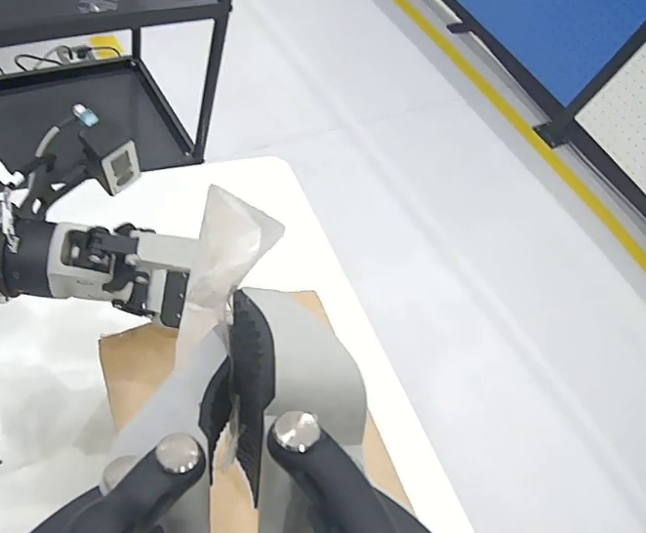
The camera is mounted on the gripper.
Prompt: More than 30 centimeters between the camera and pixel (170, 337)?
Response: yes

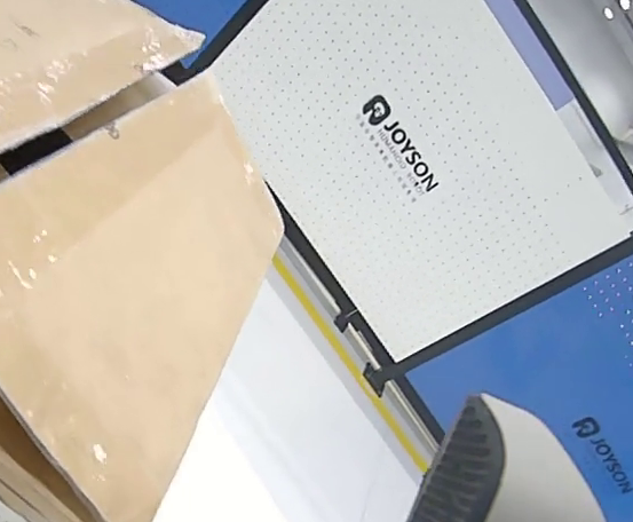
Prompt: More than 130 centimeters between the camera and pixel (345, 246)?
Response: yes

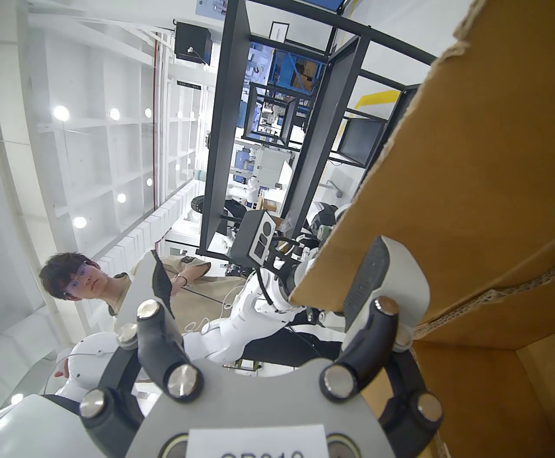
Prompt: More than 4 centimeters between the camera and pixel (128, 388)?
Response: yes

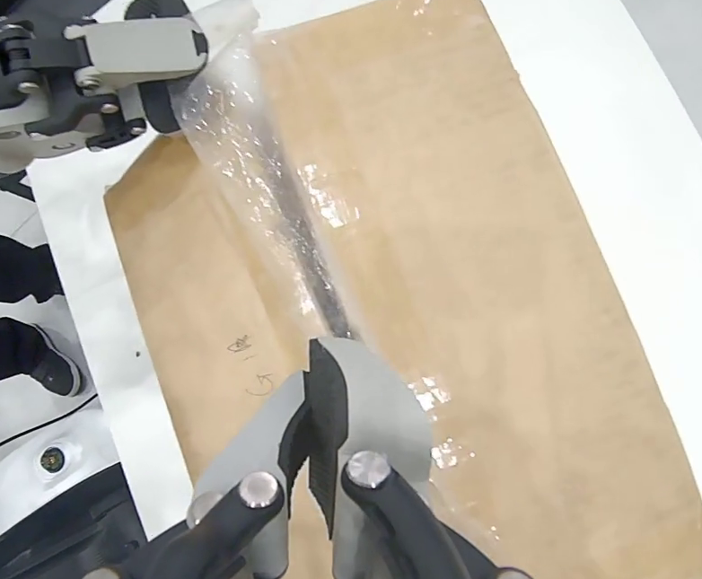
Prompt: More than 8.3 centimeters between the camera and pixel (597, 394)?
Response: yes

